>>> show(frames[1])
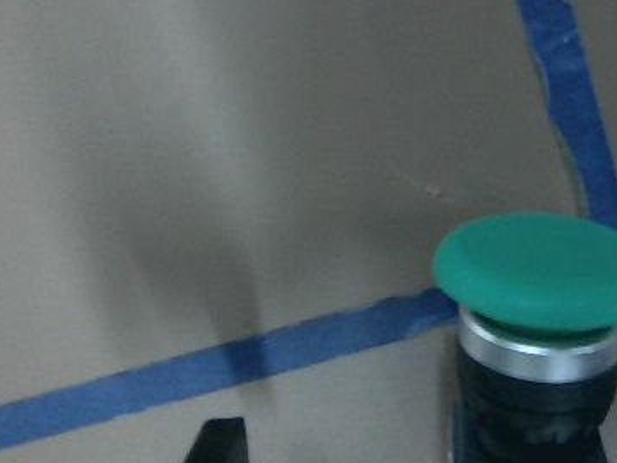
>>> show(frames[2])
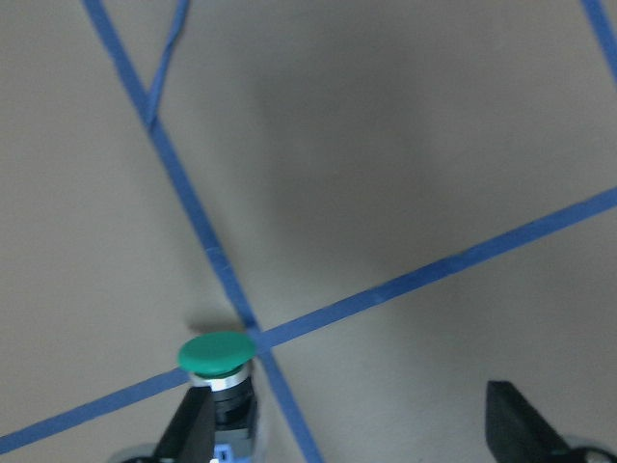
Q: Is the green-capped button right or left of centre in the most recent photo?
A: left
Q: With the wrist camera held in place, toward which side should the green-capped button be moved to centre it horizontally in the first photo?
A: left
